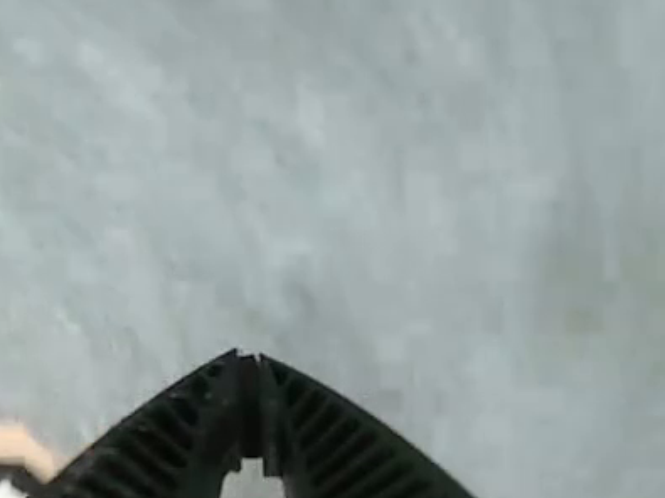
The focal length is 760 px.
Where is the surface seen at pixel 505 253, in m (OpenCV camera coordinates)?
(0.050, 0.001, 0.222)

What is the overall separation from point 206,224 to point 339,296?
4.6cm

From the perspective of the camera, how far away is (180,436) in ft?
0.363

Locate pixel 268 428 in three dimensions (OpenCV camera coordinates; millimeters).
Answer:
(-10, 29, 121)

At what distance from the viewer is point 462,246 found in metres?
0.222

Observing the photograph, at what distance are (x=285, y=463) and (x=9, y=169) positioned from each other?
139mm

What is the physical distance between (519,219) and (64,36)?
13.0 cm

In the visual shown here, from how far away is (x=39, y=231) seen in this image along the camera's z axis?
0.221 metres

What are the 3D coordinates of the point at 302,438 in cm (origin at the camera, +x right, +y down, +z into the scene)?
(-0.4, 2.8, 11.1)

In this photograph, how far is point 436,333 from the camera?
23.6 centimetres

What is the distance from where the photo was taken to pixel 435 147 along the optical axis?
207 mm

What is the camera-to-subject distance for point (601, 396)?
0.803 feet

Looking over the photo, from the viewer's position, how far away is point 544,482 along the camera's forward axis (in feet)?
0.863

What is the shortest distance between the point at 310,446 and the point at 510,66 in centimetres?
12.2

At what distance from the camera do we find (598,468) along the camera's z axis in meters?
0.259

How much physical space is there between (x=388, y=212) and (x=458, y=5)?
2.31 inches

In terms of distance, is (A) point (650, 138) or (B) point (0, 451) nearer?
(A) point (650, 138)

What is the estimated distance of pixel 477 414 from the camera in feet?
0.822
